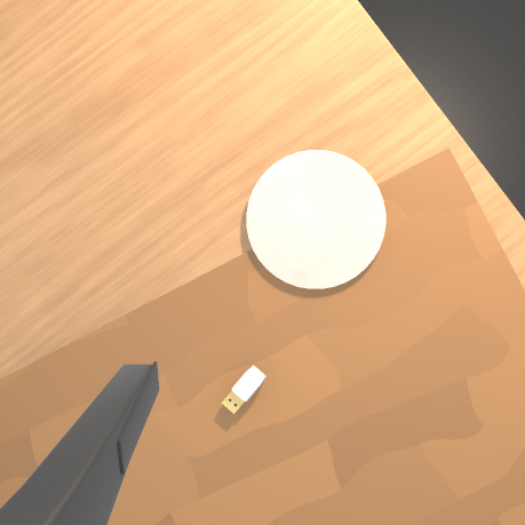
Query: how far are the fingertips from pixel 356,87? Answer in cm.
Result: about 34.2 centimeters
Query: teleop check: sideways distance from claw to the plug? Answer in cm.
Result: left 5.2 centimeters
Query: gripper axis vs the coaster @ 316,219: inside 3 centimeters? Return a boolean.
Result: false
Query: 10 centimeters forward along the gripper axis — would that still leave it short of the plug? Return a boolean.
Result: true
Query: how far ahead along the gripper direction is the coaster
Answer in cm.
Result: about 29.7 centimeters
